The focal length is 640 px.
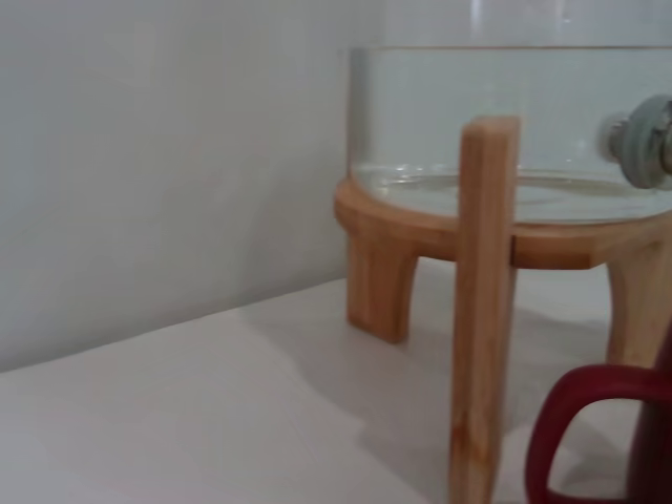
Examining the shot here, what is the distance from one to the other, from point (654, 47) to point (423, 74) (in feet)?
0.264

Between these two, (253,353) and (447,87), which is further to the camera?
(253,353)

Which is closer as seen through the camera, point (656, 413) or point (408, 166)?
point (656, 413)

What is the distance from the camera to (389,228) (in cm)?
25.0

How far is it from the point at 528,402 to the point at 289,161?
21.8 centimetres

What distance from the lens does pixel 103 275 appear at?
1.240 feet

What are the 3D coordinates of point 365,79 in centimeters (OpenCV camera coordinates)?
(1.5, -7.3, 26.8)

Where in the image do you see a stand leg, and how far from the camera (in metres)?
(483, 305), 0.211 metres

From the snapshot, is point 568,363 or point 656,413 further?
point 568,363

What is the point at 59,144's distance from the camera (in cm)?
34.0

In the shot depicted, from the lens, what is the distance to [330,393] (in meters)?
0.325

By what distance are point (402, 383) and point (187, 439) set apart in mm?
112

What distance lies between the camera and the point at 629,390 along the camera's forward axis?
0.624 feet

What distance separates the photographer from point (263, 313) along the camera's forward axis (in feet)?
1.378

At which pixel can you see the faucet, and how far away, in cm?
[643,142], 22.3 cm

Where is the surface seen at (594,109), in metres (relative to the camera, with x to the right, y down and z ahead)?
(0.096, -0.053, 0.233)

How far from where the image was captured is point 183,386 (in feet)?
1.094

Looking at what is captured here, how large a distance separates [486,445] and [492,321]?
4.7 cm

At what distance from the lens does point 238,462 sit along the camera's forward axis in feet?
0.902
